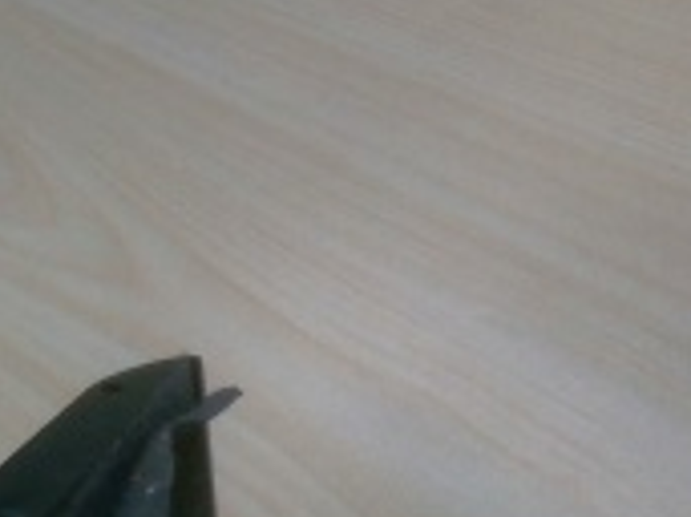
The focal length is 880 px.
### From where the camera is, is the spot at 82,284 the more distant one compared to the spot at 90,107?
[A] No [B] Yes
[A]

### Between the spot at 135,119 and the spot at 519,474, what's closest to the camera?
[A] the spot at 135,119 [B] the spot at 519,474
[B]

### How far back is the spot at 127,2 relative to the spot at 632,401, as seen by the camera?
[A] 226 mm [B] 115 mm [C] 29 mm [D] 58 mm
[B]

### distance camera the spot at 337,151
[A] 419 mm [B] 195 mm
[B]

### What's the spatial distance between the spot at 519,474 and the spot at 337,151?
[A] 128 mm [B] 87 mm
[B]

